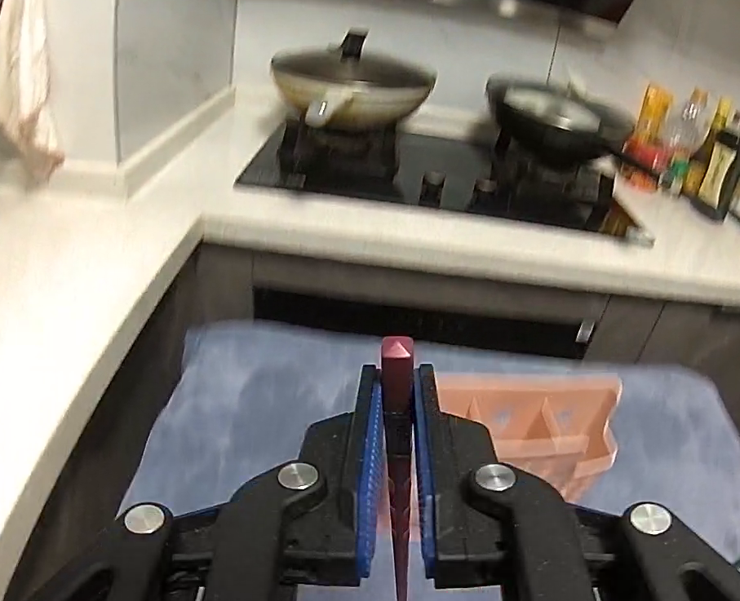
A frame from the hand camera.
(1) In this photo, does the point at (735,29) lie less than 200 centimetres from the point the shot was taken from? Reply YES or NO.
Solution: YES
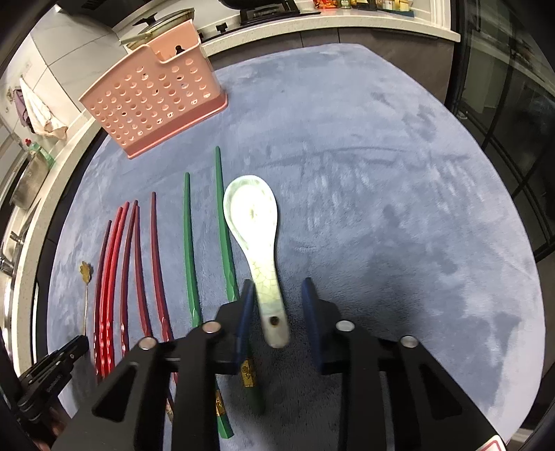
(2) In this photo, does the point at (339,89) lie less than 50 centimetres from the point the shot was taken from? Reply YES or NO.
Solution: YES
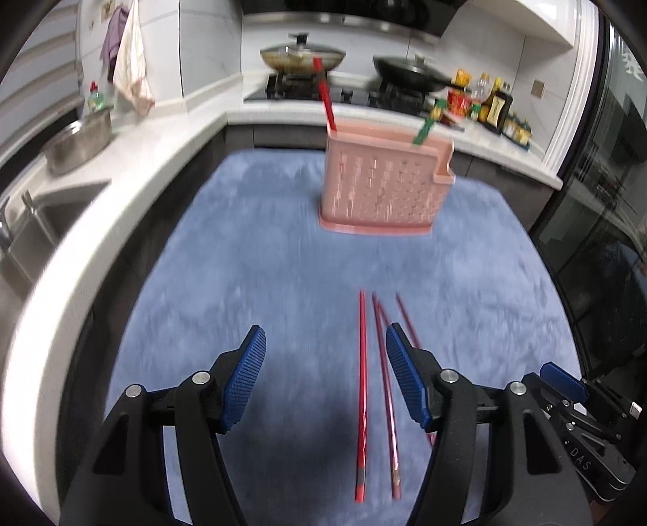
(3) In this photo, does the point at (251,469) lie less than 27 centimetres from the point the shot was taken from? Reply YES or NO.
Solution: YES
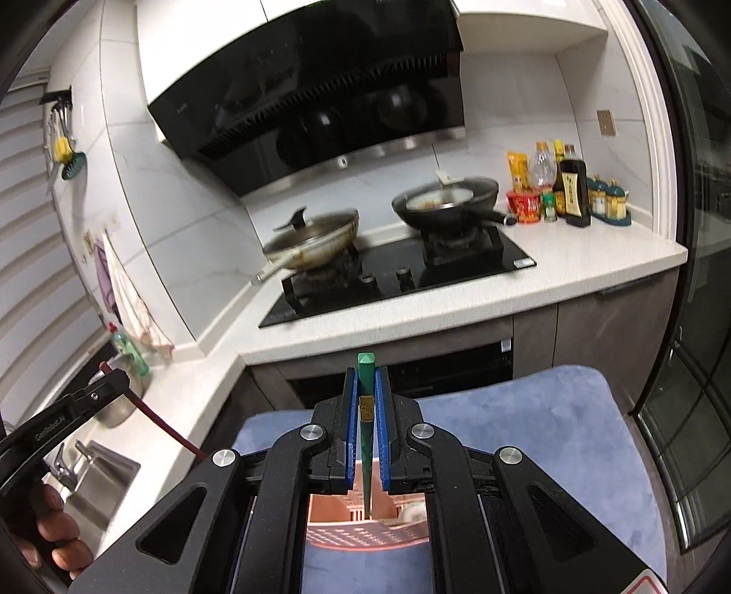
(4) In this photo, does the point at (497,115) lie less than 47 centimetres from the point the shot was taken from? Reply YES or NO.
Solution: NO
